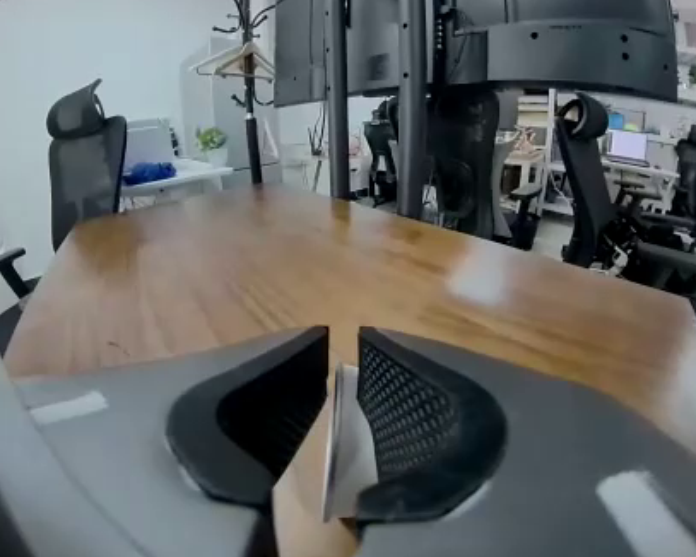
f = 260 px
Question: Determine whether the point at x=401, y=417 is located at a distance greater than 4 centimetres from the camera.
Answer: yes

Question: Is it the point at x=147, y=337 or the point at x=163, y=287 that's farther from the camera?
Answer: the point at x=163, y=287

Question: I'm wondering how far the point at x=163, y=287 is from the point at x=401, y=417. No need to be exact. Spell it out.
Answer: thirty centimetres

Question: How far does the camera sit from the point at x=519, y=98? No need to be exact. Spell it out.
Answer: one hundred eighty-four centimetres

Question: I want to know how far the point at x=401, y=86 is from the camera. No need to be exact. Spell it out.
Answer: thirty-five centimetres

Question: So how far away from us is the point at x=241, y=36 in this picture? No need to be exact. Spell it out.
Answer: sixty-nine centimetres

